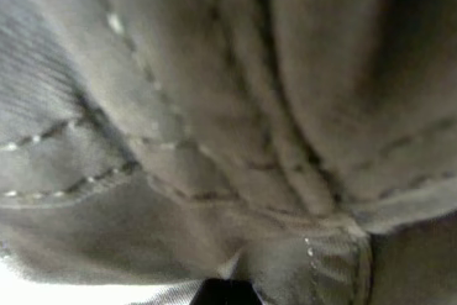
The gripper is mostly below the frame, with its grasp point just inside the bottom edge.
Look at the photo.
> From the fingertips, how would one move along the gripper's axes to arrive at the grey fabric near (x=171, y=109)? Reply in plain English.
Head 9 mm left, 50 mm up and 9 mm back.
